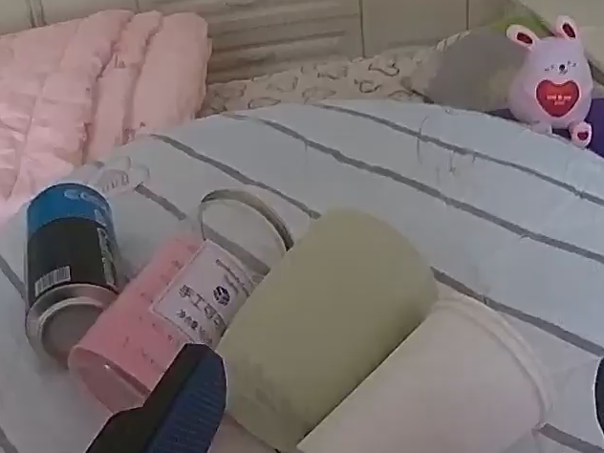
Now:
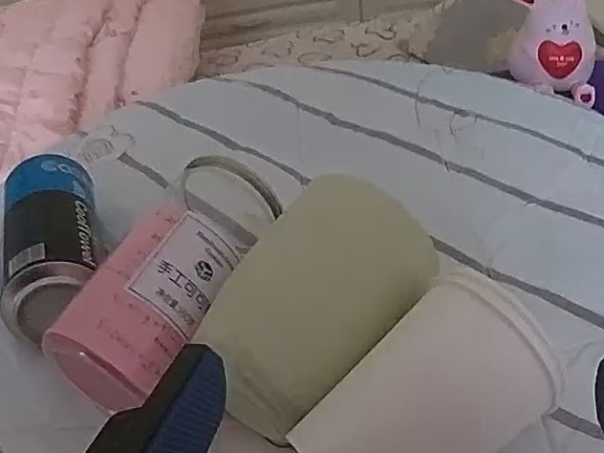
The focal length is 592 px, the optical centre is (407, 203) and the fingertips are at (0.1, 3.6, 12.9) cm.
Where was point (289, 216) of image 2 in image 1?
[299, 247]
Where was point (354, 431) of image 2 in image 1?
[359, 443]
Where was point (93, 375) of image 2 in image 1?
[117, 389]
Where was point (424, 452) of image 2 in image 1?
out of view
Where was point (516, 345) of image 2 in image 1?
[509, 365]
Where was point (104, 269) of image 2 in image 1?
[128, 292]
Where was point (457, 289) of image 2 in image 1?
[454, 314]
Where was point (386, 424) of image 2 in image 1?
[388, 435]
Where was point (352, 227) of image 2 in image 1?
[358, 258]
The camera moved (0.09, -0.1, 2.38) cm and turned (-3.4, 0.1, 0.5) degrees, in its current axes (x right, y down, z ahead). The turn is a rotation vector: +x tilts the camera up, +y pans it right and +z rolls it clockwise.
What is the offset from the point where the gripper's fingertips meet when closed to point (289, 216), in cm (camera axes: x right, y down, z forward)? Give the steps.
In image 1: (299, 247)
Lens distortion: small
Without the rotation = (299, 247) rotated by (3.4, -0.1, -0.5) degrees = (298, 213)
Parallax in x = 298 - 289 = 9 px, too small to triangulate
Depth by eye ~ 26.2 cm
Right of the camera = (x - centre x) * depth / focal length = (289 - 407) * 26.2 / 592 = -5.2 cm
Down from the camera = (y - centre y) * depth / focal length = (216 - 203) * 26.2 / 592 = 0.6 cm
From the fingertips = (right, down, depth) - fingertips = (-5.2, 0.6, 26.2) - (0.1, 3.6, 12.9) = (-5.3, -3.0, 13.3) cm
Between the fingers? no
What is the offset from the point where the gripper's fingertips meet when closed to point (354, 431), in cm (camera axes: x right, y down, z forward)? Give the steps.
In image 1: (359, 443)
Lens distortion: significant, but it mostly cancels in the depth
Without the rotation = (359, 443) rotated by (3.4, -0.1, -0.5) degrees = (361, 403)
Parallax in y = 403 - 431 = -28 px
Pixels from centre = 403 - 203 = 200 px
Depth = (focal length * move down - pixels from centre * move ahead) / parallax = (592 * (-0.1) - 200 * 2.38) / (-28) = (-59.2 - 476) / (-28) = -535.2 / (-28) = 19.1 cm
Right of the camera ~ -1.8 cm
Down from the camera ~ 7.8 cm
From the fingertips = (right, down, depth) - fingertips = (-1.8, 7.8, 19.1) - (0.1, 3.6, 12.9) = (-1.9, 4.2, 6.2) cm
Between the fingers? no
